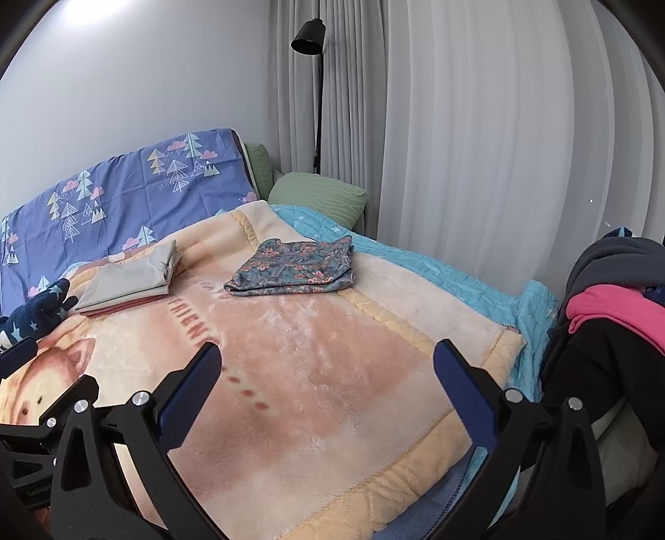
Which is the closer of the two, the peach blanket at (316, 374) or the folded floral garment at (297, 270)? The peach blanket.
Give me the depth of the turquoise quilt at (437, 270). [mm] ~546 millimeters.
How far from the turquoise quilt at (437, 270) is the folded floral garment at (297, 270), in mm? ~328 millimeters.
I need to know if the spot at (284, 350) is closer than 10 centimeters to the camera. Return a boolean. False
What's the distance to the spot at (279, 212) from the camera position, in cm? ~90 centimeters.
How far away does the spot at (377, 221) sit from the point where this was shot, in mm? ~1063 millimeters.
